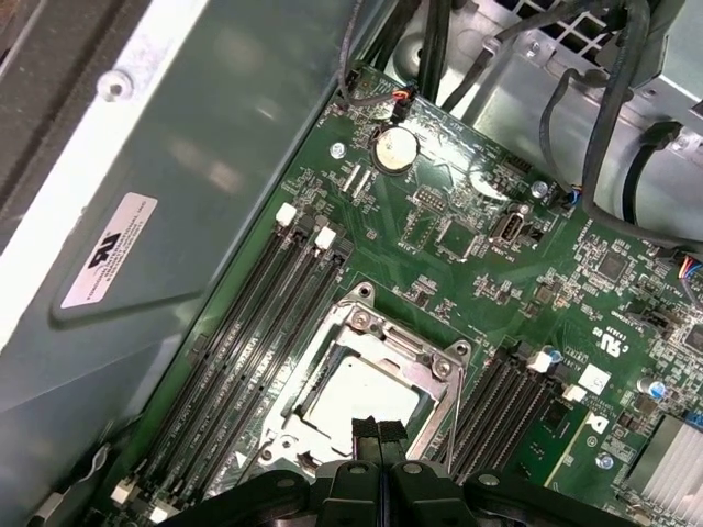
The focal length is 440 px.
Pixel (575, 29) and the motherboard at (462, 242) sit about 11 cm from each other.
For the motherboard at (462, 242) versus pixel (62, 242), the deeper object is the motherboard at (462, 242).
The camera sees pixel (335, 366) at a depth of 21 cm.
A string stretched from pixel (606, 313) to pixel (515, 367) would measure 6 cm.
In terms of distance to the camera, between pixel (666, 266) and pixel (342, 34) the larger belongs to pixel (666, 266).
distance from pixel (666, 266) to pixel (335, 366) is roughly 17 cm
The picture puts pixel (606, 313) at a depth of 22 cm.
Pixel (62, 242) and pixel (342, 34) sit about 15 cm from each other.
